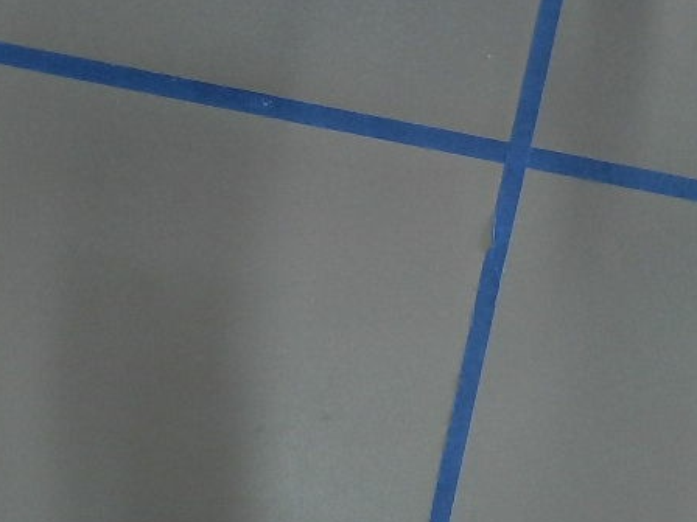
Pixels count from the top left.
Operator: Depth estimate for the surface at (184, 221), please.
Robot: Maybe 33.0 cm.
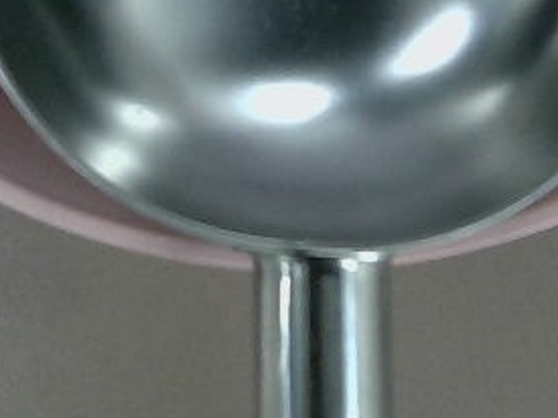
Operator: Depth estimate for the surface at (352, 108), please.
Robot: Maybe 13.5 cm.
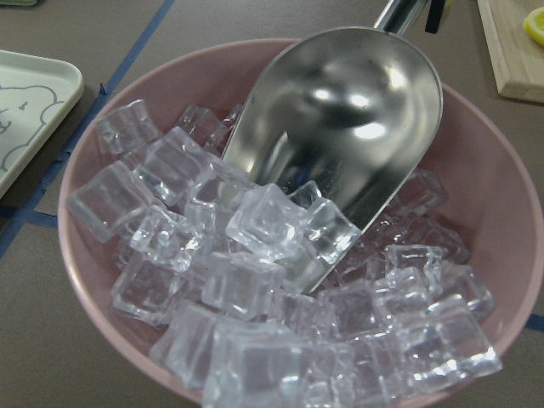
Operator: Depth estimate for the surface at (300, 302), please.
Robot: Maybe 18.2 cm.
